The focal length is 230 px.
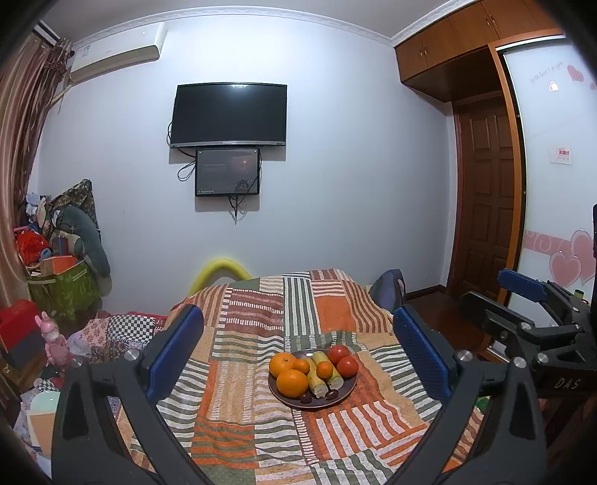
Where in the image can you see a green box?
[63, 287]

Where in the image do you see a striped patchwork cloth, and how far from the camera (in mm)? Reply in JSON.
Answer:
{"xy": [238, 402], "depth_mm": 373}

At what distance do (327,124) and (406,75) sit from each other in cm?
98.2

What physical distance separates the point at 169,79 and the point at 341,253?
1.803 metres

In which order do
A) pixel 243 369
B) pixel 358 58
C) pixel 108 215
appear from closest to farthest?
pixel 243 369
pixel 108 215
pixel 358 58

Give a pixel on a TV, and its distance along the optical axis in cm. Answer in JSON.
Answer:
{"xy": [228, 114], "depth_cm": 120.8}

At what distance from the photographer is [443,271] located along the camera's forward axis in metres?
2.096

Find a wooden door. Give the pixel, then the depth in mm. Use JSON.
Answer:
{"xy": [485, 208], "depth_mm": 1555}

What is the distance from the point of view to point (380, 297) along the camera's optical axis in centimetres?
157.9

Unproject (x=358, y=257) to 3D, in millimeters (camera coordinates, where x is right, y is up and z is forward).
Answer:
(463, -132, 1736)

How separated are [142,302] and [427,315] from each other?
2308 millimetres

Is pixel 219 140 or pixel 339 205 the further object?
pixel 339 205

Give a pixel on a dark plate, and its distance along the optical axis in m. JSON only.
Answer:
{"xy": [344, 392], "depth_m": 0.379}

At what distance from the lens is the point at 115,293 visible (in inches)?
48.68

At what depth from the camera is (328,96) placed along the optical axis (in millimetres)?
1425

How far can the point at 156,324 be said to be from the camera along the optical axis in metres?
0.762

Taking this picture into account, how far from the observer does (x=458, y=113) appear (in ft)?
5.355

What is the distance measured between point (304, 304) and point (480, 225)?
1913 mm

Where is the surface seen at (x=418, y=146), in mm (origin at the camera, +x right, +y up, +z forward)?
(1079, 849, 1729)

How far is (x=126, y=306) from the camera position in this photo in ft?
4.192

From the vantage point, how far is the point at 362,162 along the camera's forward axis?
1.598m

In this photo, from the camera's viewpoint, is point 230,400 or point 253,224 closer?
point 230,400
